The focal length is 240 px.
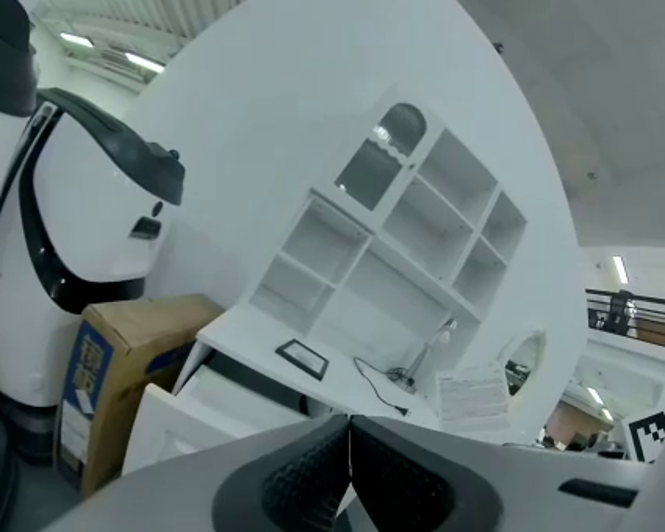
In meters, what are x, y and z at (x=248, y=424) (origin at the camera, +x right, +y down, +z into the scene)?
(-0.236, 0.423, 0.537)

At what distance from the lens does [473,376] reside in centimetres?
23.2

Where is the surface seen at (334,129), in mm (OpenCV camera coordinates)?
(2, -683, 1115)

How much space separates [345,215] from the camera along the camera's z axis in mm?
878

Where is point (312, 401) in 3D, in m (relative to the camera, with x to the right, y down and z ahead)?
(-0.071, 0.441, 0.695)

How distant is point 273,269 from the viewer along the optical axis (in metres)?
1.048

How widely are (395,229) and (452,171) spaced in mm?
460

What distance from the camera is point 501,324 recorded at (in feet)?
4.277

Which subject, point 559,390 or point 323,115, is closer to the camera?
point 323,115

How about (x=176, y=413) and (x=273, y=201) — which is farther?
(x=273, y=201)

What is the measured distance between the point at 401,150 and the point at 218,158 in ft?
2.664

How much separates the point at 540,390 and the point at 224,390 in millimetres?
2344

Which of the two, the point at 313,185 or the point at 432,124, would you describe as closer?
the point at 313,185

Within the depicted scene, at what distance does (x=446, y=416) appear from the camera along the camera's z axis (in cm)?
21.7

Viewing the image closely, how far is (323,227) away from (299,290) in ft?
1.004

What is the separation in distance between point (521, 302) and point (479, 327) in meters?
0.701

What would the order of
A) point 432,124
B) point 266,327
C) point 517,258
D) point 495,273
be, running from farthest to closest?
1. point 517,258
2. point 495,273
3. point 432,124
4. point 266,327

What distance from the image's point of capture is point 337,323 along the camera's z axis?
1104mm

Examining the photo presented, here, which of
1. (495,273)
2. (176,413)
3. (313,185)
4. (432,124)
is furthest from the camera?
(495,273)

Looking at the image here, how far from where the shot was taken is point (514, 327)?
1.327 metres

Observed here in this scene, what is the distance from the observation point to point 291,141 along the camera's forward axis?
108.1 centimetres

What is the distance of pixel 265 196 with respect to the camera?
3.487 feet

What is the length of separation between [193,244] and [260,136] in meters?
0.589
